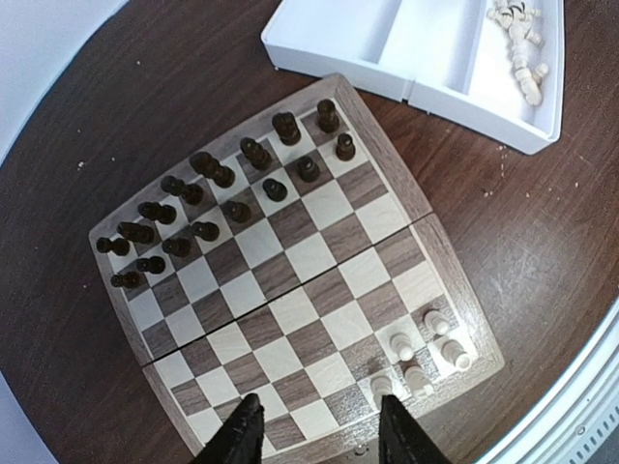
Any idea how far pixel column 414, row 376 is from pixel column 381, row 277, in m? 0.078 m
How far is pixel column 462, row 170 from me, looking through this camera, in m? 0.263 m
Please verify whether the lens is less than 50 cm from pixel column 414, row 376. yes
